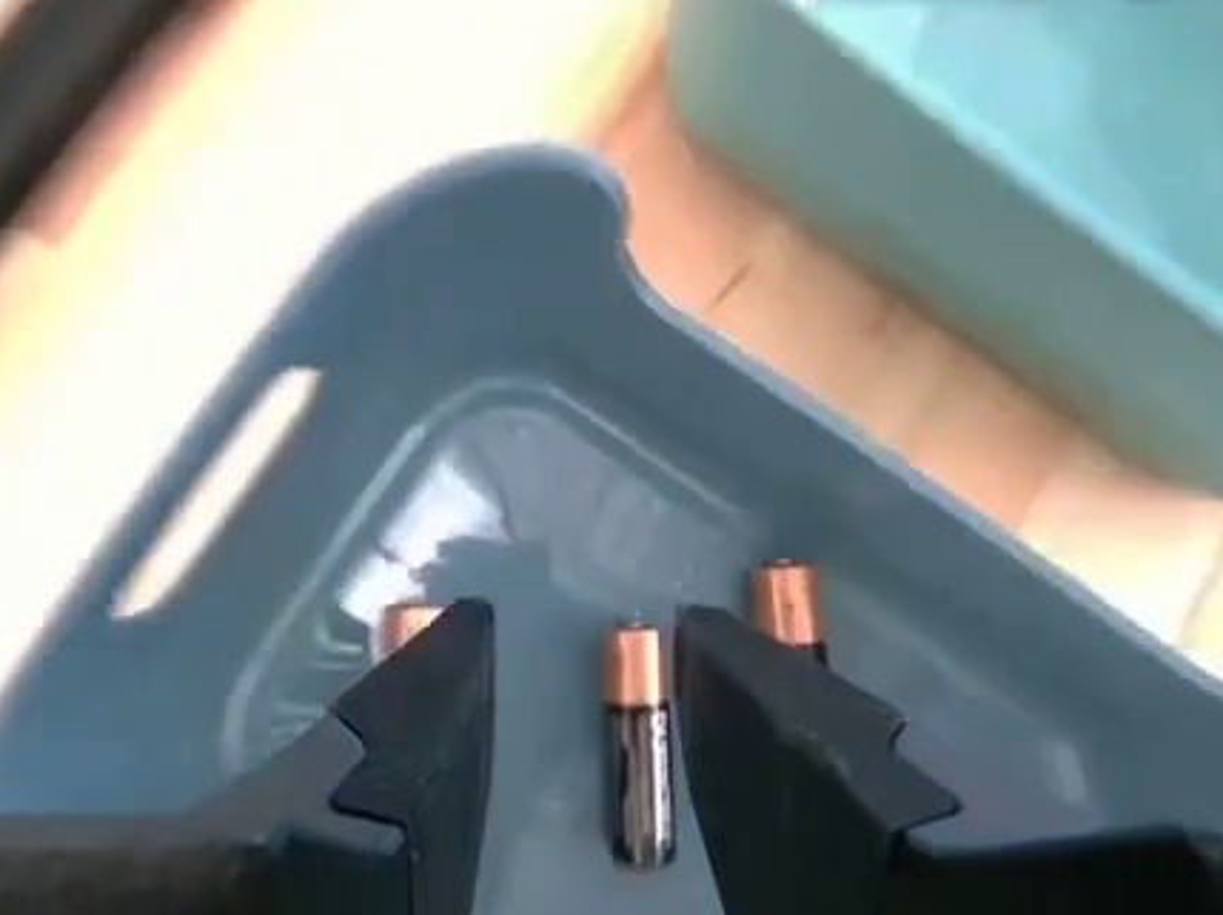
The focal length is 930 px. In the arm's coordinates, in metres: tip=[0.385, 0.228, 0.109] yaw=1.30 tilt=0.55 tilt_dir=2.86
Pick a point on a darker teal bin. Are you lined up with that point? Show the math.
Darker teal bin: at (1079, 138)
Where the gripper would land: (555, 663)
Gap right in the picture ≈ 0.124 m
Gap up in the picture ≈ 0.119 m
Picture right, in the arm's axes = (cos(yaw), sin(yaw)) = (cos(1.30), sin(1.30)) = (0.267, 0.964)
Picture up, in the arm's axes = (-sin(yaw), cos(yaw)) = (-0.964, 0.267)
Move = gap right × picture right + gap up × picture up = 0.124 × (0.267, 0.964) + 0.119 × (-0.964, 0.267) = (-0.082, 0.151) m
Goal = tip + move = (0.385, 0.228) + (-0.082, 0.151) = (0.303, 0.379) m
Length of the move = √((-0.082)² + 0.151²) = 0.172 m
Lined up (within 0.02 m)? 0.172 ≥ 0.02, so no
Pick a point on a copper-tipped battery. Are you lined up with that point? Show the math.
Copper-tipped battery: at (642, 796)
Where the gripper would land: (555, 663)
Gap right in the picture ≈ 0.018 m
Gap up in the picture ≈ -0.026 m
Picture right, in the arm's axes = (cos(yaw), sin(yaw)) = (cos(1.30), sin(1.30)) = (0.267, 0.964)
Picture up, in the arm's axes = (-sin(yaw), cos(yaw)) = (-0.964, 0.267)
Move = gap right × picture right + gap up × picture up = 0.018 × (0.267, 0.964) + (-0.026) × (-0.964, 0.267) = (0.030, 0.010) m
Goal = tip + move = (0.385, 0.228) + (0.030, 0.010) = (0.415, 0.238) m
Length of the move = √(0.030² + 0.010²) = 0.032 m
Lined up (within 0.02 m)? 0.032 ≥ 0.02, so no
